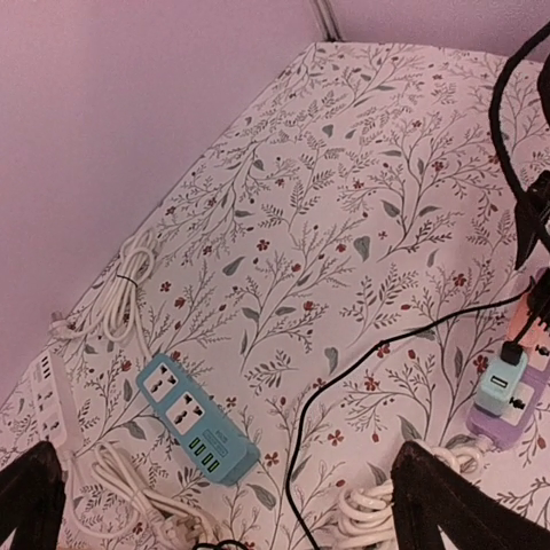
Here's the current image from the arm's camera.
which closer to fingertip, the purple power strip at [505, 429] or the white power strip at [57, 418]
purple power strip
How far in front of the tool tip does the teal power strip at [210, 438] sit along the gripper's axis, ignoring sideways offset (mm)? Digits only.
181
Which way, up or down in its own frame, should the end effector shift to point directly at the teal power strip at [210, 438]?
down
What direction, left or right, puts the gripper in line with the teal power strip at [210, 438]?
left
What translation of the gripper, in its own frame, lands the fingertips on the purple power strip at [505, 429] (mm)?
211 right, then 118 down, then 94 forward
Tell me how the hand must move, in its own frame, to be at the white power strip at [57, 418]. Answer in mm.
213 left, then 269 down, then 257 forward
